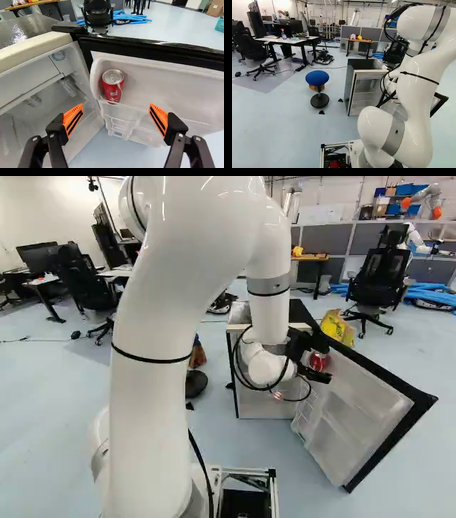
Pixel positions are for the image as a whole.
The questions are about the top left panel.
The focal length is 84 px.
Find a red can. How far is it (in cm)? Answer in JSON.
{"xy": [113, 88], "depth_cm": 20.2}
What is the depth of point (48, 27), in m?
0.23
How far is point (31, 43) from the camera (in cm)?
16.4
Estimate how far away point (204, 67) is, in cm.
16.2
